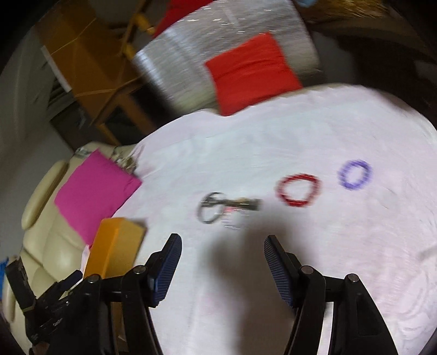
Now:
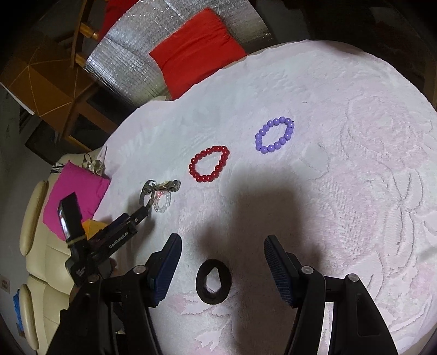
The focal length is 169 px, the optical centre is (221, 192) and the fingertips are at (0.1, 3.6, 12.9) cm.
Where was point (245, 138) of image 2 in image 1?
[330, 172]
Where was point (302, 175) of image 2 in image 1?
[380, 212]
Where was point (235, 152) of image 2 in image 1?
[324, 183]
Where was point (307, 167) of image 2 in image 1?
[383, 207]
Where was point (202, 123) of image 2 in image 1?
[278, 147]
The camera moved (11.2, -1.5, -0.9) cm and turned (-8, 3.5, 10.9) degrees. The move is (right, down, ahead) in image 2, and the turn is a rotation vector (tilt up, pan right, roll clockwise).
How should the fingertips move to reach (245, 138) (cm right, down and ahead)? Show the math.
Match in image 1: (330, 172)
Lens distortion: too large to triangulate
Depth by eye ≈ 23.3 cm
Right of the camera ≈ 3.4 cm
Down from the camera ≈ -7.8 cm
Offset = (right, down, depth) - fingertips = (3.4, -7.8, 23.3) - (0.1, 3.6, 12.9) = (3.3, -11.4, 10.4) cm
Between the fingers? no
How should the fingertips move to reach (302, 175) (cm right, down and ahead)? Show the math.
Match in image 1: (380, 212)
Lens distortion: too large to triangulate
Depth by eye ≈ 16.5 cm
Right of the camera ≈ 8.7 cm
Down from the camera ≈ -1.8 cm
Offset = (right, down, depth) - fingertips = (8.7, -1.8, 16.5) - (0.1, 3.6, 12.9) = (8.6, -5.4, 3.6) cm
Between the fingers? no
